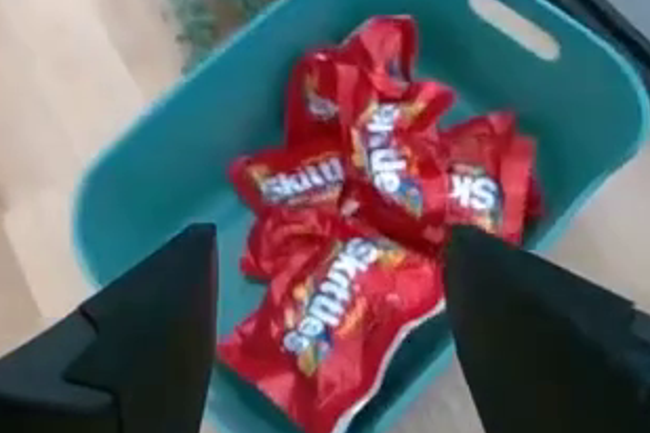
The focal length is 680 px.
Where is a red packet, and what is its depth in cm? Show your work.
Position in the image: (312, 347)
Edges: (273, 400), (403, 246)
Size in pixels = sqrt((403 - 273)^2 + (400 - 246)^2) = 202 px
True size ≈ 7.9 cm
Depth = focal length * true size / size in pixels = 680 * 7.9 / 202 = 26.6 cm
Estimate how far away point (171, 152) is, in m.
0.290
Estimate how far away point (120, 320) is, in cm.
7.1
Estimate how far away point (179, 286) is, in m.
0.080
